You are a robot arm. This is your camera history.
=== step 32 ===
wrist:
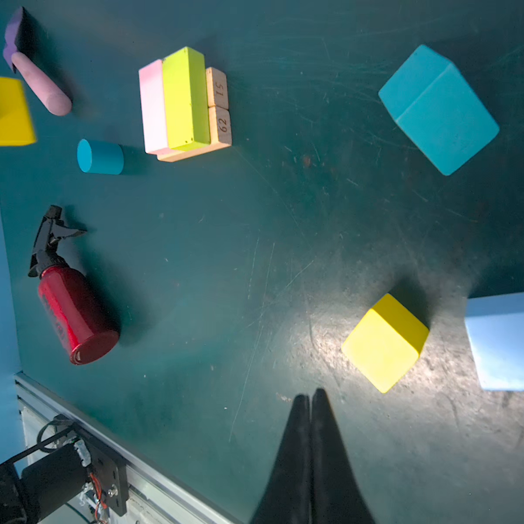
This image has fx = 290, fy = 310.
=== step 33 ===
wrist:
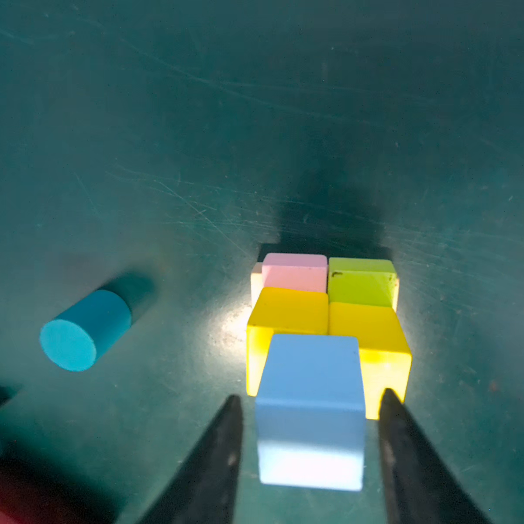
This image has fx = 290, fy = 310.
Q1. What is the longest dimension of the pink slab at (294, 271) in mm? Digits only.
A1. 30

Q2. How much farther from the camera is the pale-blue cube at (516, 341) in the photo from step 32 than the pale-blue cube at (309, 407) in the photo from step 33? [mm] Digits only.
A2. 38

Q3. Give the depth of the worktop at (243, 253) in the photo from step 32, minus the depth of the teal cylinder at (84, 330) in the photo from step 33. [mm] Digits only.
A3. 80

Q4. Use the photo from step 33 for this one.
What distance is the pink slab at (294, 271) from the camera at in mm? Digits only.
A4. 131

